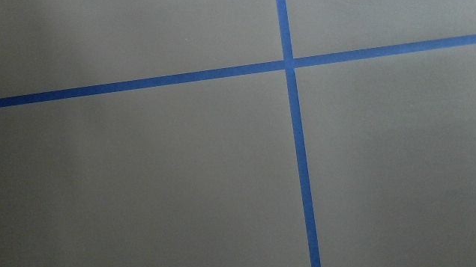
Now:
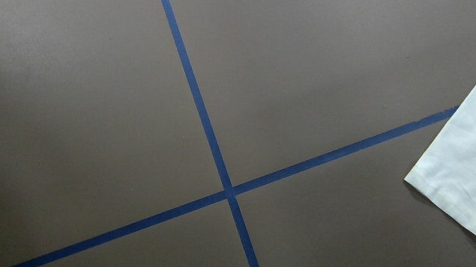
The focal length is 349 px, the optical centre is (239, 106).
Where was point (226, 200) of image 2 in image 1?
[283, 71]
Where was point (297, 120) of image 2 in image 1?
[380, 2]
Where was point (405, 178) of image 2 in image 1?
out of view
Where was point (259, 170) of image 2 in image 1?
[326, 47]
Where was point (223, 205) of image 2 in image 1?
[279, 75]
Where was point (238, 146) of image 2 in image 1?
[308, 16]
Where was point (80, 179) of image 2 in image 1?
[135, 18]
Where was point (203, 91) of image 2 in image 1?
out of view
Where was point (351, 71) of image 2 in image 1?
out of view
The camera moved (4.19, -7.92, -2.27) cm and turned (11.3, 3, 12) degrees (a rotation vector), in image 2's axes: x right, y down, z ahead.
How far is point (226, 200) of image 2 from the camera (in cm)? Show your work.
Match in image 1: (283, 71)
Lens distortion: small
With the camera's turn undone = (283, 71) rotated by (-11.3, -3, -12) degrees = (264, 133)
Parallax in y = 133 − 200 = -67 px
Pixels from centre = 133 − 106 = 27 px
Depth = (focal length × move down − pixels from centre × move ahead) ÷ parallax = (349 × (-7.92) − 27 × (-2.27)) ÷ (-67) = (-2764.08 − (-61.29)) ÷ (-67) = -2702.79 ÷ (-67) = 40.3 cm
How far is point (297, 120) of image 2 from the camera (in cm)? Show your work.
Match in image 1: (380, 2)
Lens distortion: small
With the camera's turn undone = (380, 2) rotated by (-11.3, -3, -12) degrees = (337, 51)
Parallax in y = 51 − 120 = -69 px
Pixels from centre = 51 − 106 = -55 px
Depth = (focal length × move down − pixels from centre × move ahead) ÷ parallax = (349 × (-7.92) − (-55) × (-2.27)) ÷ (-69) = (-2764.08 − 124.85) ÷ (-69) = -2888.93 ÷ (-69) = 41.9 cm
